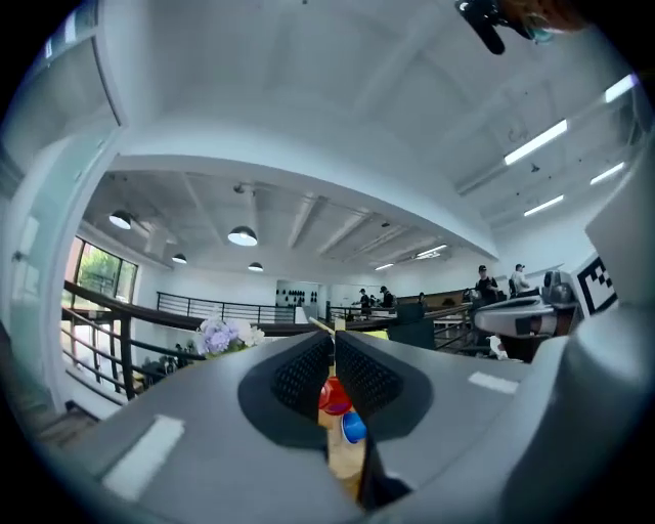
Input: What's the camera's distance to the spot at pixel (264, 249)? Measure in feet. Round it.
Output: 20
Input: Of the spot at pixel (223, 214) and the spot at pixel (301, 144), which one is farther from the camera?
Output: spot at pixel (223, 214)
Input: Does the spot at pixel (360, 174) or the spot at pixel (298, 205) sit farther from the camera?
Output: spot at pixel (298, 205)
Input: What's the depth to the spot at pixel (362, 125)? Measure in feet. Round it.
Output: 6
